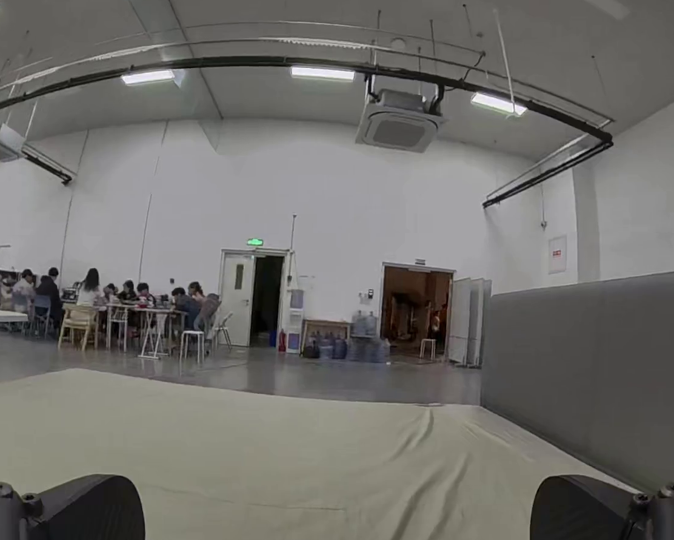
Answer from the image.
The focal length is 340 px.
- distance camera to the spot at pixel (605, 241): 6.37 m
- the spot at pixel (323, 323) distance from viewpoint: 6.81 m
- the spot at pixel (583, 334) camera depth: 0.80 m
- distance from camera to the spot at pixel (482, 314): 6.39 m
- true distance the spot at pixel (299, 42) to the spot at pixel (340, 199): 4.15 m
